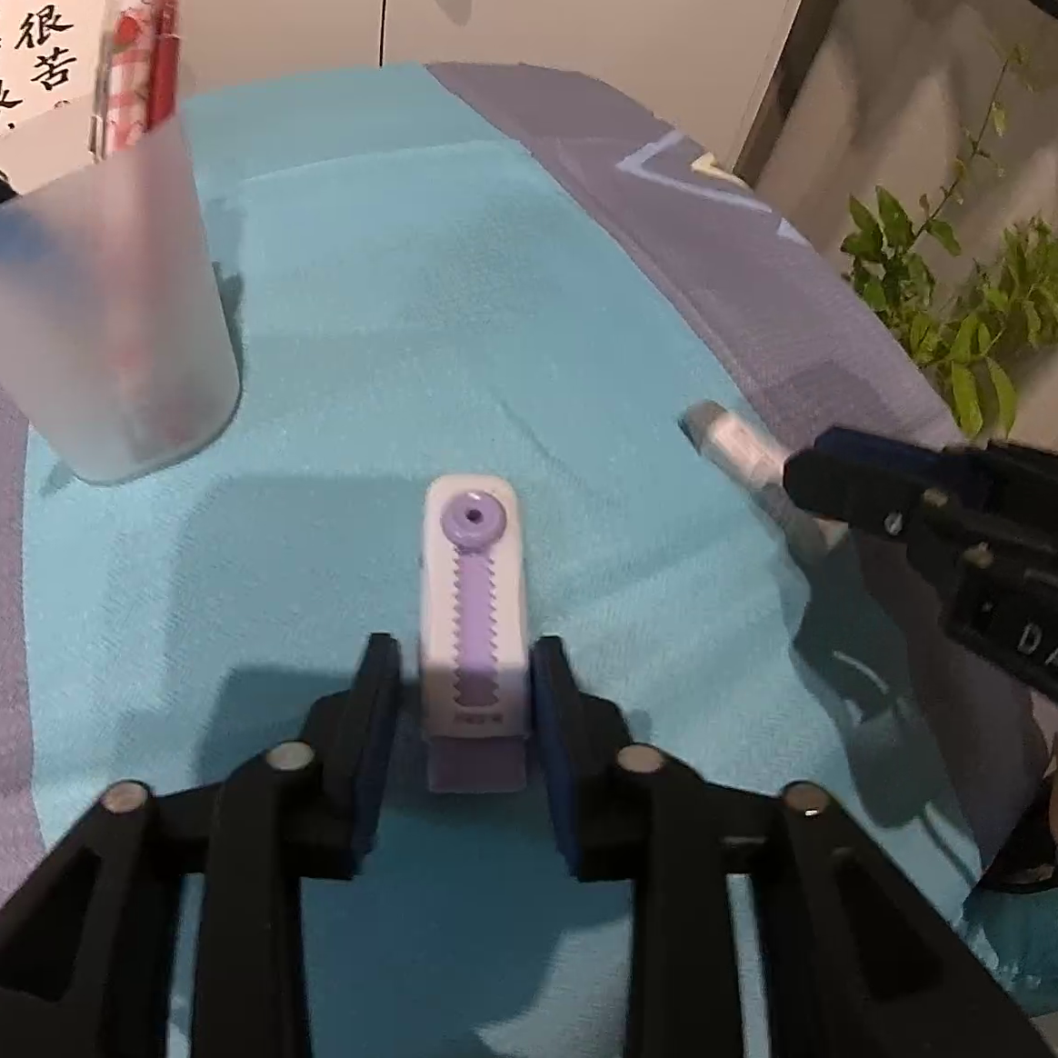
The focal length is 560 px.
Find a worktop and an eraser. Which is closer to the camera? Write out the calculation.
Worktop: at (377, 283), depth ≈ 19.2 cm
Eraser: at (476, 608), depth ≈ 11.8 cm
Compare the depths: 11.8 < 19.2
Closer to the camera: eraser
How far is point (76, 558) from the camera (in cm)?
12.8
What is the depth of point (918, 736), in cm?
12.7
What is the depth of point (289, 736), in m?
0.116
